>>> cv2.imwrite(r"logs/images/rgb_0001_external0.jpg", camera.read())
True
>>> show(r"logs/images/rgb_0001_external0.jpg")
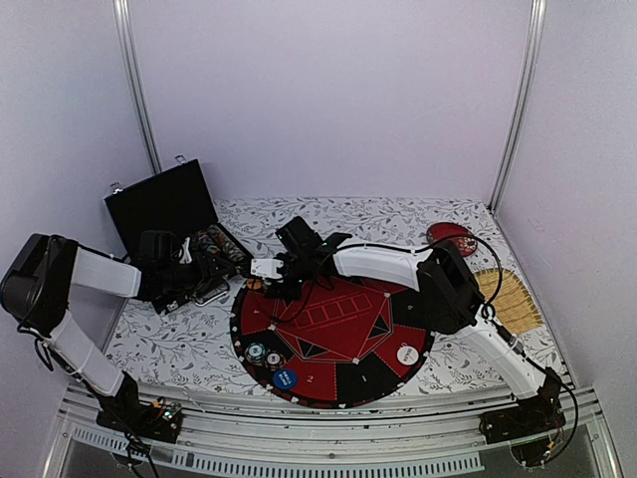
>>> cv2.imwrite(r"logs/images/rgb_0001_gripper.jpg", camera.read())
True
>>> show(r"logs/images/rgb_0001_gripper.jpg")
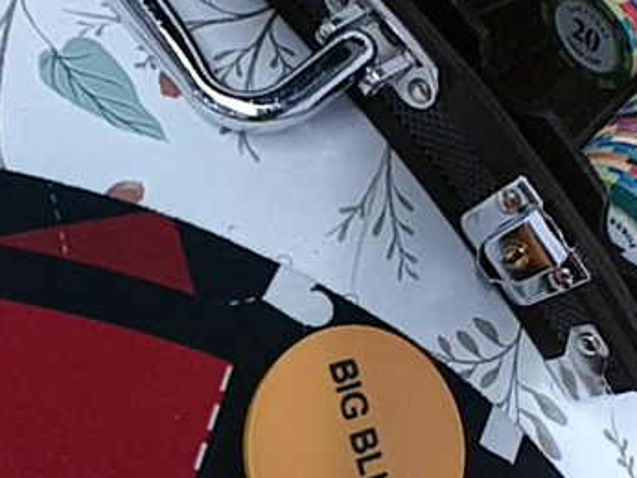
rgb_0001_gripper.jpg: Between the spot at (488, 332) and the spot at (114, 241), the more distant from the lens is the spot at (488, 332).
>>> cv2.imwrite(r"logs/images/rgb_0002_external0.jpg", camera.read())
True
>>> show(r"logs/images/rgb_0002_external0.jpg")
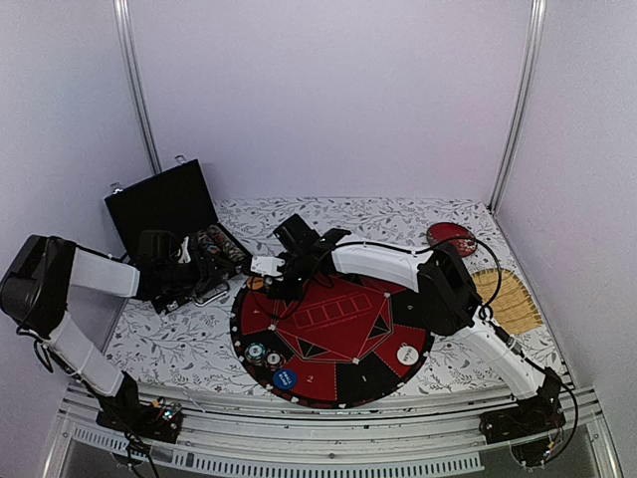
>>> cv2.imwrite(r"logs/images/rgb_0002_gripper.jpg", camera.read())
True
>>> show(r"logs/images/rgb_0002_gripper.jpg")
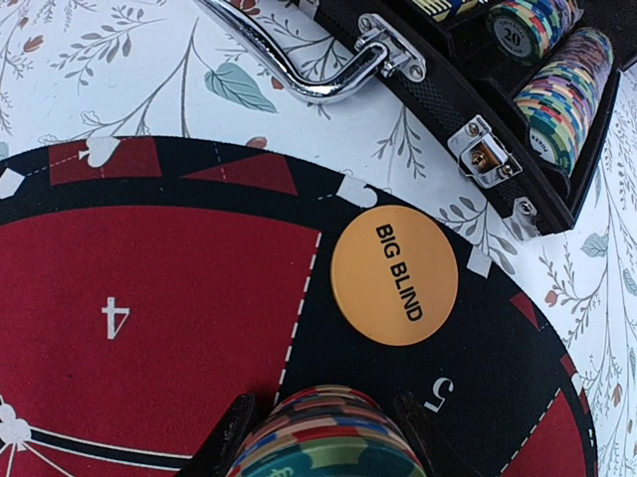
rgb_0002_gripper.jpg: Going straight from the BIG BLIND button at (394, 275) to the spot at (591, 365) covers 142 millimetres.
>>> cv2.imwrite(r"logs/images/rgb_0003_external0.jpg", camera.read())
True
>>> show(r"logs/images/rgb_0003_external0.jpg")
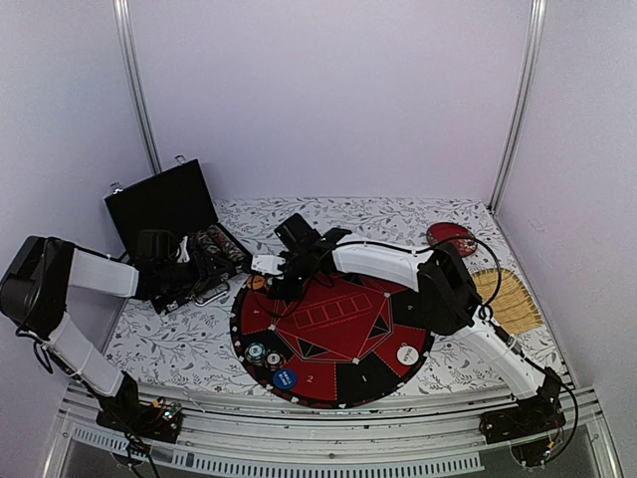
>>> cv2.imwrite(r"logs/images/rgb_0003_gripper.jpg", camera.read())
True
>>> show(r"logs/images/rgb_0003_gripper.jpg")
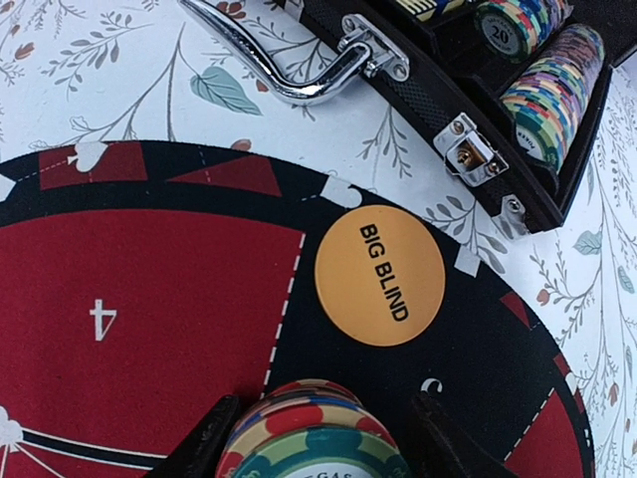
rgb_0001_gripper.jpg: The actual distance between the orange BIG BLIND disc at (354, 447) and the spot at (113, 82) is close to 91 millimetres.
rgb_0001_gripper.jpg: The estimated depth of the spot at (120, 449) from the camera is 98 millimetres.
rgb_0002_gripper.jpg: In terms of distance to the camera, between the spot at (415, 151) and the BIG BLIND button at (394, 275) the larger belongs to the spot at (415, 151).
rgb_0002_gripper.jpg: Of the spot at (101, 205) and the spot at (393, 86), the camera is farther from the spot at (393, 86).
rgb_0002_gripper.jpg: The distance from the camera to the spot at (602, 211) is 167 millimetres.
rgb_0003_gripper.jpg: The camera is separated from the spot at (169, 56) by 120 millimetres.
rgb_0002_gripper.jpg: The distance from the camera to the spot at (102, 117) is 105 millimetres.
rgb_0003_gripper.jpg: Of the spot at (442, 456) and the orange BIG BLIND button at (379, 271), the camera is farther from the orange BIG BLIND button at (379, 271).
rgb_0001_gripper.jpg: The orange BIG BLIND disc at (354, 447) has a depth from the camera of 114 millimetres.
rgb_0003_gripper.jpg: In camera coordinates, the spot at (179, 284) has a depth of 99 millimetres.
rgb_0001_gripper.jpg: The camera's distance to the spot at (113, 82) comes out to 128 millimetres.
